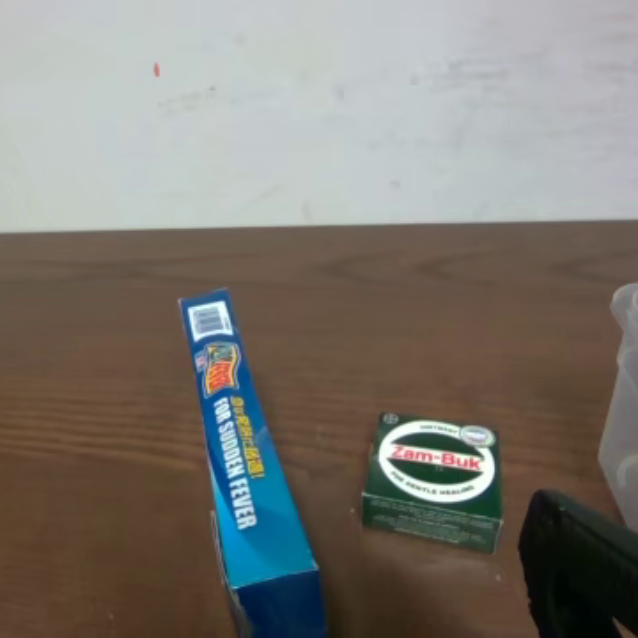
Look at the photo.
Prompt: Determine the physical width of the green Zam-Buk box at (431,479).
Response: 0.062 metres

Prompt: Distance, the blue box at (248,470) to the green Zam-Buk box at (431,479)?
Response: 0.129 metres

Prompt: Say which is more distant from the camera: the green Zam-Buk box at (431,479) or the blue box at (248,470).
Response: The green Zam-Buk box

